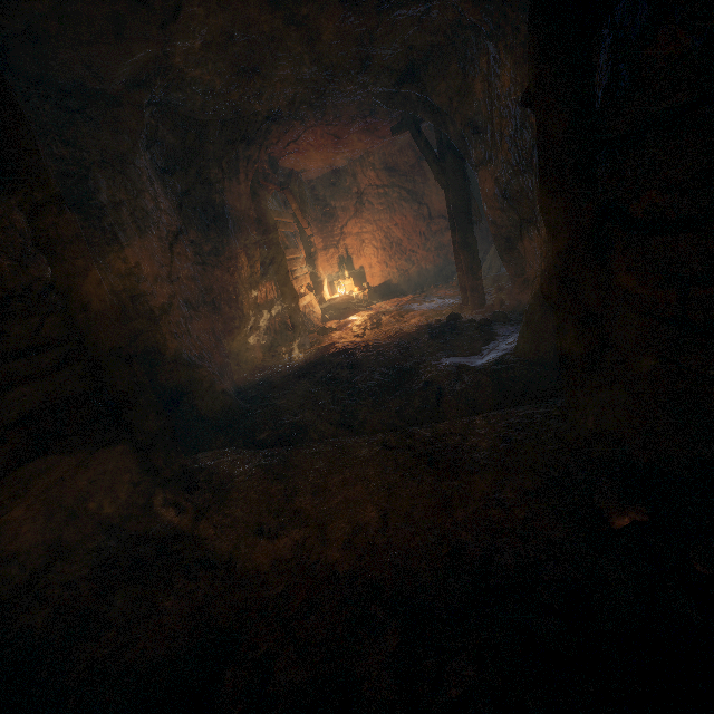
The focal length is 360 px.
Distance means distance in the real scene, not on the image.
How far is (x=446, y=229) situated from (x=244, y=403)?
31.6ft

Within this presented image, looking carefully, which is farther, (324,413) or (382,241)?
(382,241)

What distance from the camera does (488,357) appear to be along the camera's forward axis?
5.15 meters

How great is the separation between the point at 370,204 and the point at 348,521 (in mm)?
11369

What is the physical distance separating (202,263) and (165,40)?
318 centimetres

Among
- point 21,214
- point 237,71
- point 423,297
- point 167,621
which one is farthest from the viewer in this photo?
point 423,297

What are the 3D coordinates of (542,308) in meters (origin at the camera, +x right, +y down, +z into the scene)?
(2.10, -0.55, 4.04)

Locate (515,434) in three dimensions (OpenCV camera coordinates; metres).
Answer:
(1.40, 0.68, 3.15)

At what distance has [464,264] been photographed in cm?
770

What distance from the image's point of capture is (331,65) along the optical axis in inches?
205

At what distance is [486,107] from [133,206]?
5109mm

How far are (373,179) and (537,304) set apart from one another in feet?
30.1

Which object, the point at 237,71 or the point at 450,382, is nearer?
the point at 450,382

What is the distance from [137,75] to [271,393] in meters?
4.50

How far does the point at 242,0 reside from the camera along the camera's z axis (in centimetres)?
362

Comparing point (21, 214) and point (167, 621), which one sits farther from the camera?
point (21, 214)

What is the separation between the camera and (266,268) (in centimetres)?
927

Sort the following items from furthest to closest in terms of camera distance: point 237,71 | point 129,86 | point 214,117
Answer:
point 214,117 > point 237,71 > point 129,86

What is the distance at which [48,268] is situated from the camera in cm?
346

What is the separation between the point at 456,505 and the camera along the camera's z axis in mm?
2607

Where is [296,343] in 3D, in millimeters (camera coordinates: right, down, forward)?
(-1525, -350, 8953)

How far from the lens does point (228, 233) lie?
7.01m

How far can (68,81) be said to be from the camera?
12.9ft
